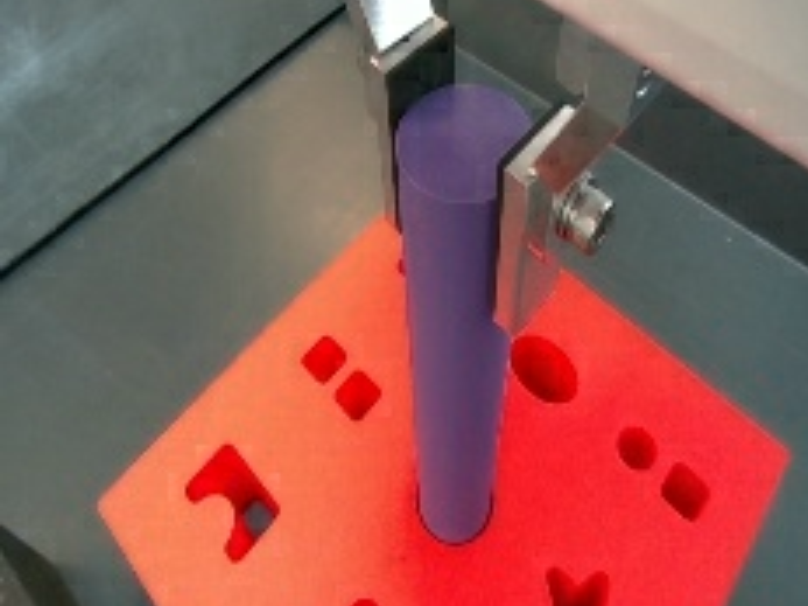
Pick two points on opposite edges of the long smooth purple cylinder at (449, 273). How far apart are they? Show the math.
True size ≈ 14.1 cm
Endpoints: (428, 525), (465, 85)
Apparent size = √((465 - 428)² + (525 - 85)²) = 442 px
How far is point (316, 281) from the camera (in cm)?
30.0
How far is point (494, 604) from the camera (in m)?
0.225
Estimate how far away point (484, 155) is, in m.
0.123
